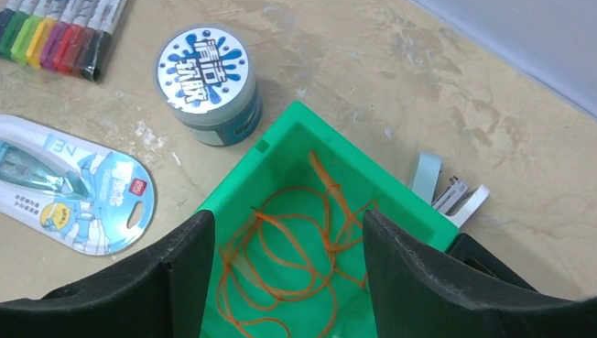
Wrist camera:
Input: How far off is point [343, 234] from whoever took this picture, in centimeters? Leave out the unit.
Output: 29.3
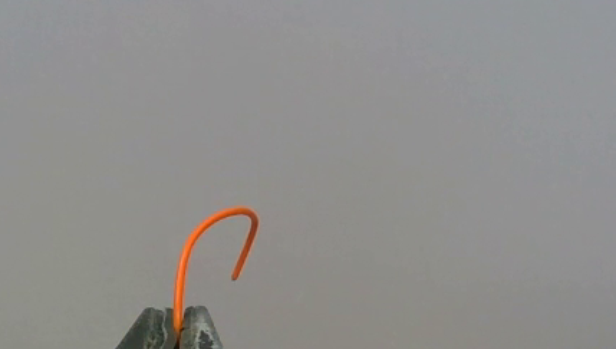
Input: How far off is point [46, 188] from whoever took this picture, in centimeters? Leave out the unit.
Output: 41.0
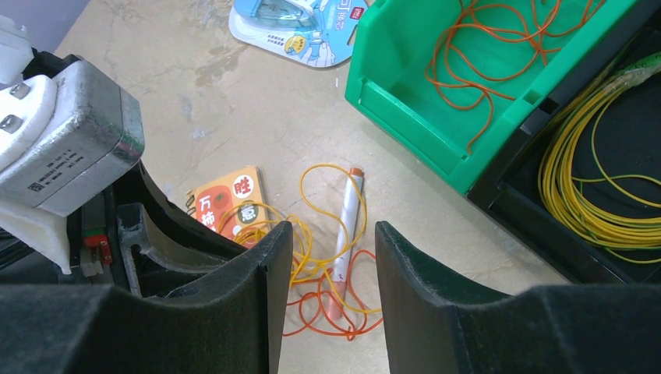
Input: How far off is point [73, 30] from whoever took this picture, in centimeters? Leave out the unit.
Output: 48.5
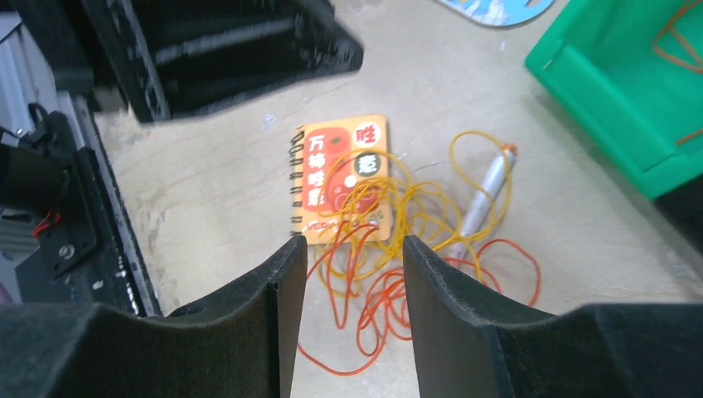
Input: How far off is point [404, 166] from whoever took this picture, in centimeters? Leave out the unit.
Output: 28.8
